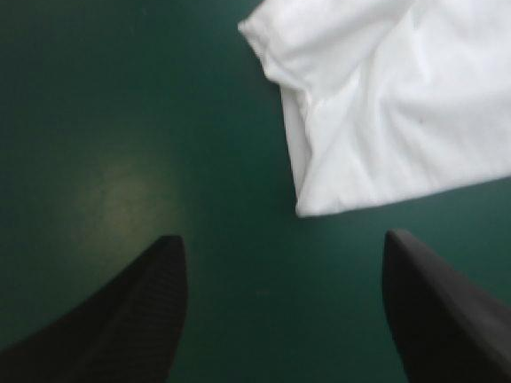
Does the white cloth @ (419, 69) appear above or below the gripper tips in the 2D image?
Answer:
Above
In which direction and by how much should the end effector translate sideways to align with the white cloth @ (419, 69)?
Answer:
Right 7.6 cm
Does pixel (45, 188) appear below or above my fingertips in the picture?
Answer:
Above
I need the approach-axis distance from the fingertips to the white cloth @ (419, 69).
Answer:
14.2 cm
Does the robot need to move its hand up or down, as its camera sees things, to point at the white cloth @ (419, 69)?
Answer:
Up
